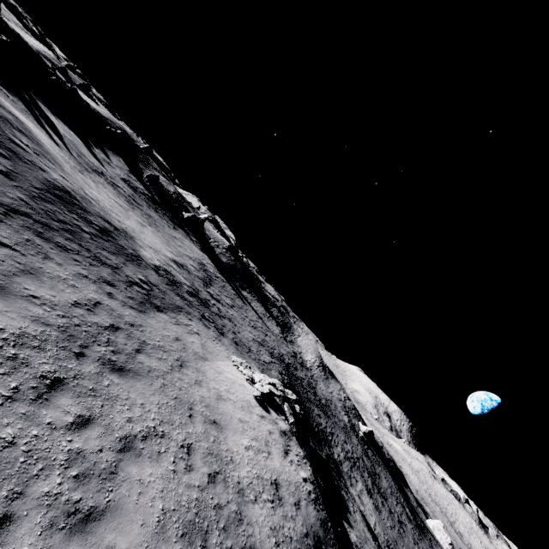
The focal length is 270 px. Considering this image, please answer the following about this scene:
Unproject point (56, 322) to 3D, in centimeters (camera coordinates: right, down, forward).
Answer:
(-600, 133, 755)

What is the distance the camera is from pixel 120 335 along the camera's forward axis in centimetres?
961

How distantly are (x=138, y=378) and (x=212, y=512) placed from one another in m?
4.25

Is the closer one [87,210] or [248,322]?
[87,210]

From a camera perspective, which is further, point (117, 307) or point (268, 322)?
point (268, 322)

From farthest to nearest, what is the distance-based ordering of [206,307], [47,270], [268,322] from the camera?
[268,322]
[206,307]
[47,270]

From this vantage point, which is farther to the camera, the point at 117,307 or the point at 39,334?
the point at 117,307

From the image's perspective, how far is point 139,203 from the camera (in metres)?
38.3

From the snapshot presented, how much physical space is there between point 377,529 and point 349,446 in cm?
1529

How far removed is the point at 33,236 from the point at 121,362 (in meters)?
5.47

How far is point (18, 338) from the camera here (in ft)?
20.4

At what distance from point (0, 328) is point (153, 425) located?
14.3ft

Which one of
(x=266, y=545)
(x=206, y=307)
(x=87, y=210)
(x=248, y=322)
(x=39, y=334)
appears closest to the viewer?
(x=39, y=334)

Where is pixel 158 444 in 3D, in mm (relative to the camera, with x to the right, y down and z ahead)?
(-3085, 4519, 7285)

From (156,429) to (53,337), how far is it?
3.67 metres

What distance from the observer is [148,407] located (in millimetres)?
8078

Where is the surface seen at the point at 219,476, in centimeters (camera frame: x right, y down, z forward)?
(-167, 611, 830)

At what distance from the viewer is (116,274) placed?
12734 millimetres

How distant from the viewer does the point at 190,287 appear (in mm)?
25094

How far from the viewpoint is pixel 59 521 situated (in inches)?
172

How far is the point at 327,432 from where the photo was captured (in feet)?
131

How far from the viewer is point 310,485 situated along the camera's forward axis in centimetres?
1183

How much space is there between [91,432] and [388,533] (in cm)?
4138
